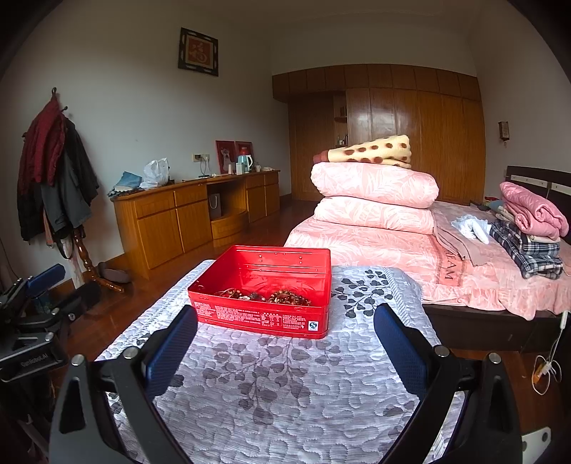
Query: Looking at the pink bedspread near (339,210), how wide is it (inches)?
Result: 5.0 in
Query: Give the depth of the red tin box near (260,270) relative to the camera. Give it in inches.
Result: 22.1 in
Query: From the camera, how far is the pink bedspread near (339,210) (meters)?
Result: 1.073 m
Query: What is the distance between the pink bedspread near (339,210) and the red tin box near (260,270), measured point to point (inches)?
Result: 25.8 in
